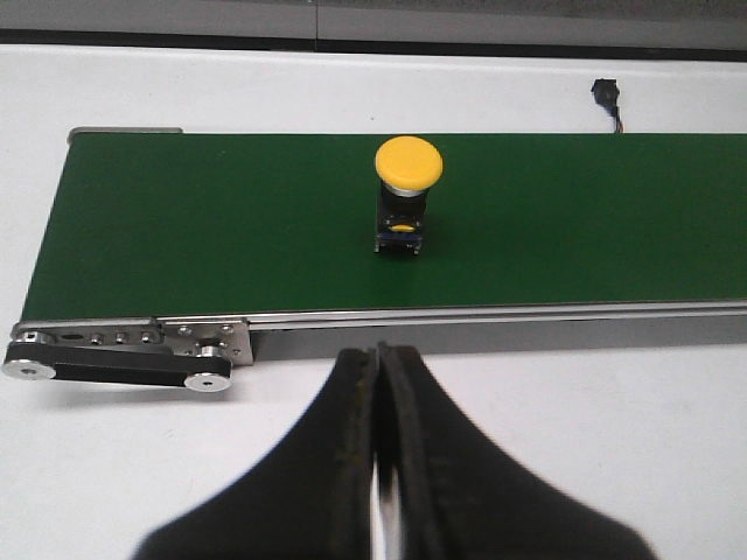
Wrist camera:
1. What width must the gripper clear to close on the yellow button seen at (409, 162)? A rough figure will do. Don't use digits.
four centimetres
